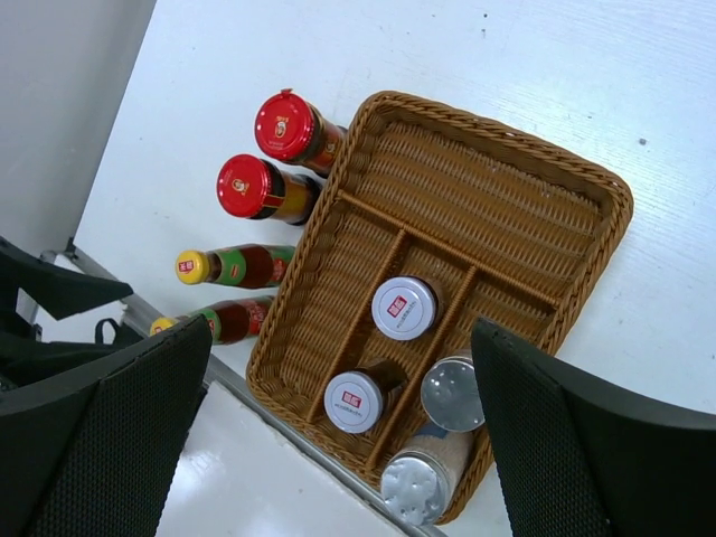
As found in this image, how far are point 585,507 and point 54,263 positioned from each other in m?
0.919

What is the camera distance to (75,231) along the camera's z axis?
78.3cm

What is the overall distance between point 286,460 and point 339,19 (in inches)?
22.93

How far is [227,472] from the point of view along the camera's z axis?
0.631 meters

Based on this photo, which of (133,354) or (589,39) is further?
(589,39)

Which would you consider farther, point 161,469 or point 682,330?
point 682,330

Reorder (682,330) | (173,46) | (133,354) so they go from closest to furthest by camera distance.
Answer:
(133,354), (682,330), (173,46)

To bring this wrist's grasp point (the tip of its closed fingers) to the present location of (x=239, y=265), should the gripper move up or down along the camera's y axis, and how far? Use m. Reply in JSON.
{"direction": "up", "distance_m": 0.026}

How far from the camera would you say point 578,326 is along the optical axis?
45.4 cm

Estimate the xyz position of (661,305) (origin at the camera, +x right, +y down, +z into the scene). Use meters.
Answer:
(0.297, 0.030, 0.425)

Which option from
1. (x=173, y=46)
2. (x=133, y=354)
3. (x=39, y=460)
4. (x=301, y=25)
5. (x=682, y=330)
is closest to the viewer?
(x=39, y=460)

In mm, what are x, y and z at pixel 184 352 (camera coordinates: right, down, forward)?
(-51, 23, 127)

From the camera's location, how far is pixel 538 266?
0.464 m

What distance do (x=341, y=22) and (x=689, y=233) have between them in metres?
0.461

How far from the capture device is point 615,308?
0.440 metres

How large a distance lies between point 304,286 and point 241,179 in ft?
0.515

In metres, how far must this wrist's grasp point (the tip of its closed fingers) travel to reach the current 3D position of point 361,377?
0.304

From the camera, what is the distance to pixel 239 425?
0.621 m

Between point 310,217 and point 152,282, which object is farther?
point 152,282

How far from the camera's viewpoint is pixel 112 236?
724 millimetres

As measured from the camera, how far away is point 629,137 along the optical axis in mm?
433

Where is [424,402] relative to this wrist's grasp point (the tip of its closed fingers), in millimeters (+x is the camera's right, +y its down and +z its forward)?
(61, 87, 209)

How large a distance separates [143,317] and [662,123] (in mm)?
730

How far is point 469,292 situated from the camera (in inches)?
19.35

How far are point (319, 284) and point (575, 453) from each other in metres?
0.495

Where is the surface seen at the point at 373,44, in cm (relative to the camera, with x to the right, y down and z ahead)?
(1.8, -28.5, 53.7)

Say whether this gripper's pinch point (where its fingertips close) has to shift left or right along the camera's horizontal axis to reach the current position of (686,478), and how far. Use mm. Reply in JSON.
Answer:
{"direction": "right", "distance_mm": 47}
